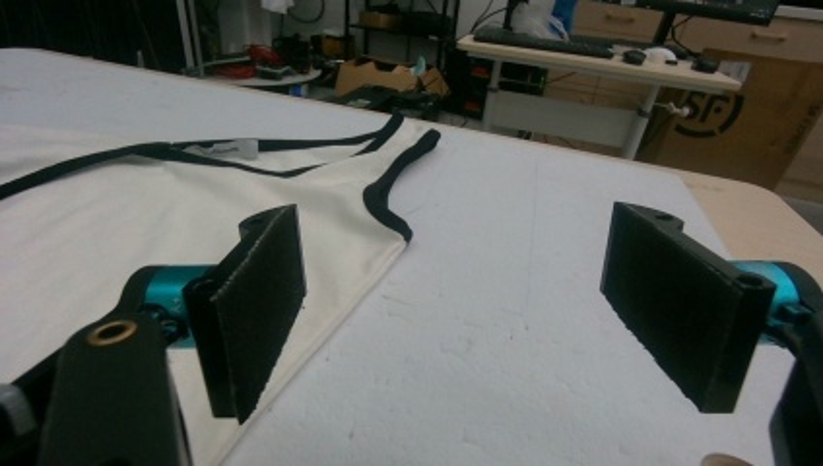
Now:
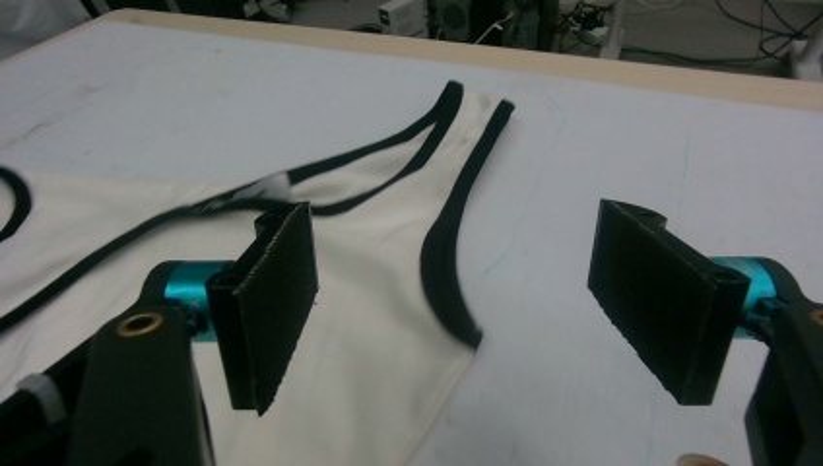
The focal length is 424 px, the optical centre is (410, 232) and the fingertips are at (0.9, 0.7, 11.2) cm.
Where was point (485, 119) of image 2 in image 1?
[417, 136]
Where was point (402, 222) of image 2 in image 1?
[346, 181]
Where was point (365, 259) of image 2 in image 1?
[319, 196]
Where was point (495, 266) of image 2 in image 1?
[416, 211]
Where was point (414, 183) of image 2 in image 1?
[358, 163]
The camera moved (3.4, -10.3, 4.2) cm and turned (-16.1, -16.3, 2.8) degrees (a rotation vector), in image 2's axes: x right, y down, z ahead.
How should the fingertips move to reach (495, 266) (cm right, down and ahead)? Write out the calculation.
Match in image 1: (416, 211)
Lens distortion: small
With the camera's turn undone = (416, 211) rotated by (16.1, 16.3, -2.8) degrees = (541, 78)
Shift in y = 78 - 266 = -188 px
Pixels from centre = 78 - 232 = -154 px
Depth = (focal length * move down - pixels from centre * move ahead) / shift = (424 * (-10.3) - (-154) * 4.2) / (-188) = (-4367.2 - (-646.8)) / (-188) = -3720.4 / (-188) = 19.8 cm
Right of the camera = (x - centre x) * depth / focal length = (495 - 410) * 19.8 / 424 = 4.0 cm
Down from the camera = (y - centre y) * depth / focal length = (266 - 232) * 19.8 / 424 = 1.6 cm
Offset = (right, down, depth) - fingertips = (4.0, 1.6, 19.8) - (0.9, 0.7, 11.2) = (3.1, 0.9, 8.6) cm
Between the fingers? no
